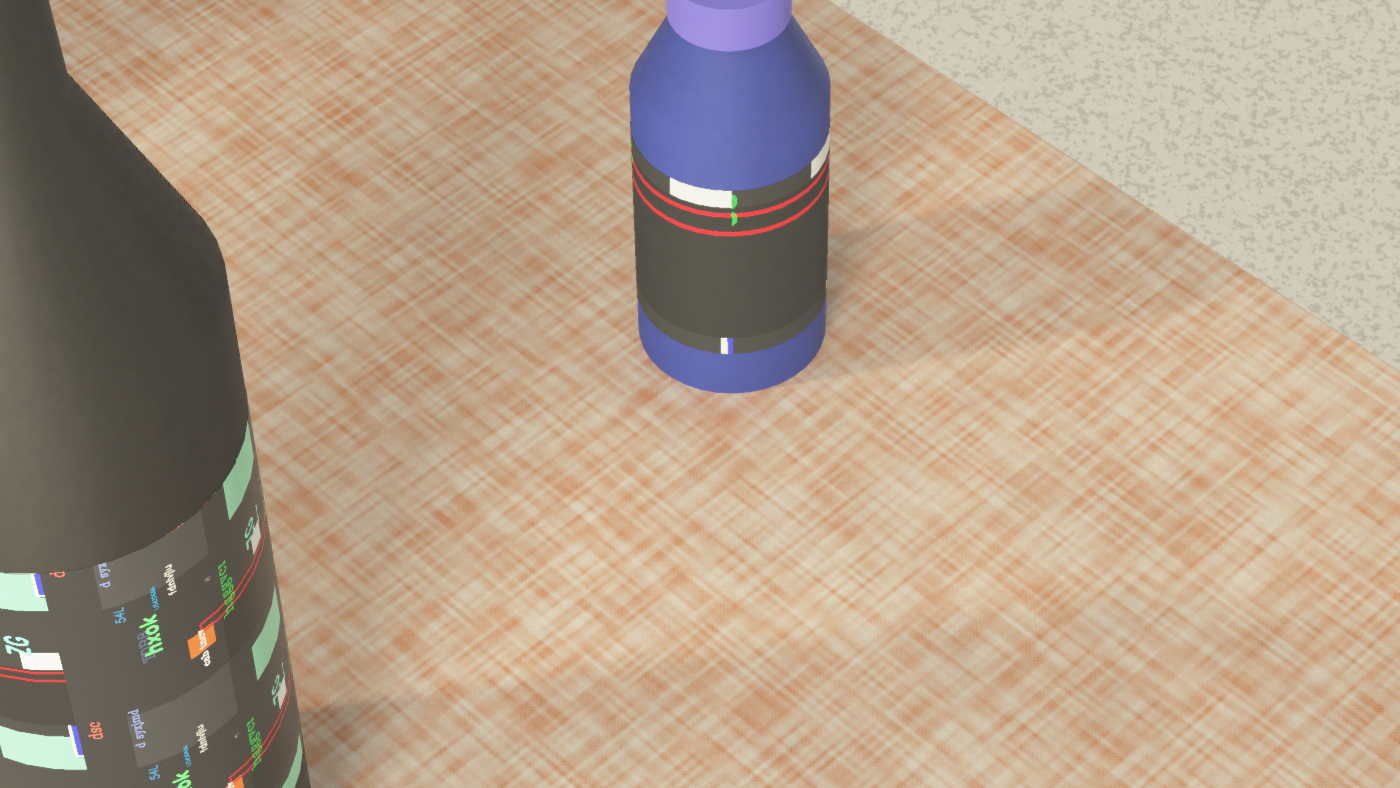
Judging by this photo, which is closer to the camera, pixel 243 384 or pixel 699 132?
pixel 243 384

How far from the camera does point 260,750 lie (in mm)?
730

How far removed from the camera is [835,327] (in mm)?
903

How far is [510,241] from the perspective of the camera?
3.038 feet

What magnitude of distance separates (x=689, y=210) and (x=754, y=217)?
0.052ft

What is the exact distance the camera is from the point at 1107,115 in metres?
2.242

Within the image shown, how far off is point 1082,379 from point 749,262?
0.322 feet

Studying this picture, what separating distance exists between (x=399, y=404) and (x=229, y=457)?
217mm

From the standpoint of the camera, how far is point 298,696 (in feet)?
2.702

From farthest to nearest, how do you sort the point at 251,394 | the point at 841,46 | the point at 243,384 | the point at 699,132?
the point at 841,46 > the point at 251,394 > the point at 699,132 > the point at 243,384

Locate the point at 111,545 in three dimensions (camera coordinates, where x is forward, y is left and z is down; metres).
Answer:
(0.655, 0.112, 0.029)

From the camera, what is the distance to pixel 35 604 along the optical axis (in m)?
0.663

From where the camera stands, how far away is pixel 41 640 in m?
0.671

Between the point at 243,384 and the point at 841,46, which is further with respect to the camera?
the point at 841,46

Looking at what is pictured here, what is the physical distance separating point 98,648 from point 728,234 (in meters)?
0.229

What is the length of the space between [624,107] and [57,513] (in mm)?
347

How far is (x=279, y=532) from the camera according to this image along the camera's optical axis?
0.858 m

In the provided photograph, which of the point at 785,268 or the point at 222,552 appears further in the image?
the point at 785,268

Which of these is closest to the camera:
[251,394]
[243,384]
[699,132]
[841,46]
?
[243,384]

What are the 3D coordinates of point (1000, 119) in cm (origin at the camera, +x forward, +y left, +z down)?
(95.6, -8.3, -7.6)

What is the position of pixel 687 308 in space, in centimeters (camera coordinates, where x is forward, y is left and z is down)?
(86.8, 0.3, -2.2)

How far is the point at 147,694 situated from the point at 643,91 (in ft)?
0.716

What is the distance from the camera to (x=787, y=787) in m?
0.804
